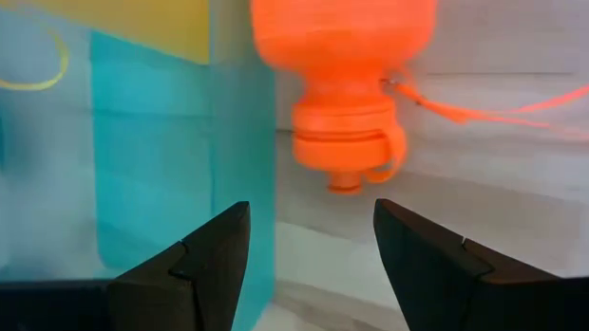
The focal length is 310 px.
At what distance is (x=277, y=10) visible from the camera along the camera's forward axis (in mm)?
118

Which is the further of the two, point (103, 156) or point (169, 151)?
point (103, 156)

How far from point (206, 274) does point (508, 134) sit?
144mm

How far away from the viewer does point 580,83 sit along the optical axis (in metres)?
0.131

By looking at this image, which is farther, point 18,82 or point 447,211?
point 18,82

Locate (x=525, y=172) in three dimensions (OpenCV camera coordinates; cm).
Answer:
(10.4, 0.3, 14.0)

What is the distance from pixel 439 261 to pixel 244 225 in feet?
0.178

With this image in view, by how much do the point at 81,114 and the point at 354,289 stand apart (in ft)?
0.842

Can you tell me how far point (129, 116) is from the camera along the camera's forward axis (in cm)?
23.4

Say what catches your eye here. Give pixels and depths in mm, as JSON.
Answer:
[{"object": "orange bottle", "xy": [343, 53], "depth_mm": 116}]

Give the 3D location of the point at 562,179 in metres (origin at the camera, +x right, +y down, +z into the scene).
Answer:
(0.117, 0.006, 0.135)

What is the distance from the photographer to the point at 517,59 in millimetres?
139

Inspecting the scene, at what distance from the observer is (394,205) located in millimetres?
100

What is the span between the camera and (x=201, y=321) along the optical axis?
61 millimetres

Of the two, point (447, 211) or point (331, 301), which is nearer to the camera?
point (447, 211)

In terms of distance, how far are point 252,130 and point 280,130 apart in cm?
1.7

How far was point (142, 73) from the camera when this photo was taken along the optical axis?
0.741ft

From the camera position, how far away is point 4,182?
0.311m
